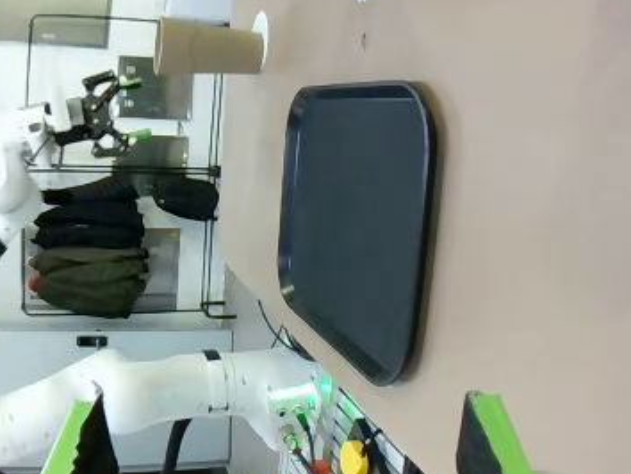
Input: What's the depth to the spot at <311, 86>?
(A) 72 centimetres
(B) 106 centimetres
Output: (A) 72 centimetres
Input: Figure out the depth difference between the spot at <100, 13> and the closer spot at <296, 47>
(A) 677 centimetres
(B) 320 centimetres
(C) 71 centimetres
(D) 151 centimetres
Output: (B) 320 centimetres
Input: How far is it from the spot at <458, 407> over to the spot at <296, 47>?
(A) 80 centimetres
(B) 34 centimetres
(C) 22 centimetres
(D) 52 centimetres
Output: (D) 52 centimetres
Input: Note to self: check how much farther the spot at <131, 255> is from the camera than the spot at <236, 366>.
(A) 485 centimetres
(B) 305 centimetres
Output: (B) 305 centimetres
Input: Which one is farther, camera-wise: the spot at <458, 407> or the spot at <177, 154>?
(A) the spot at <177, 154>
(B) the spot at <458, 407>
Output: (A) the spot at <177, 154>
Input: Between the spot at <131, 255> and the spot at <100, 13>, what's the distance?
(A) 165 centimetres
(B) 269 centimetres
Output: (A) 165 centimetres
